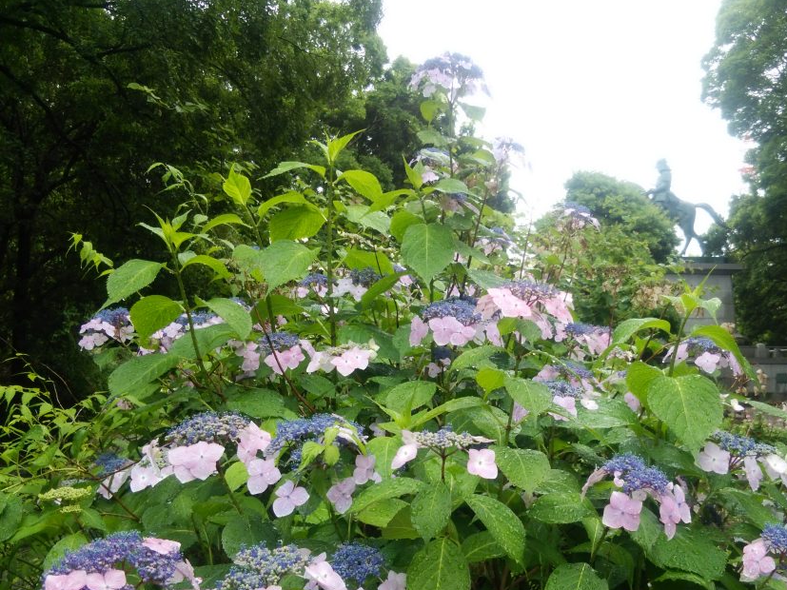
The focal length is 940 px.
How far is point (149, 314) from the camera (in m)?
1.50
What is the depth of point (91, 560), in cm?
105.9
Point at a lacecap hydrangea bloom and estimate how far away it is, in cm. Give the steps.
Pixel: (638, 493)
Opposite edges: (593, 472), (690, 517)
Span in pixels = √((690 - 593)² + (517 - 472)²) = 107 px
True span ≈ 14.3 cm
Distance from the camera = focal length · true span / span in pixels = 940 · 14.3 / 107 = 125.6 cm
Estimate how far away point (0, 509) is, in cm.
157.3
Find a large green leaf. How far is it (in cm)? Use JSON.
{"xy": [438, 583], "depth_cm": 120.3}
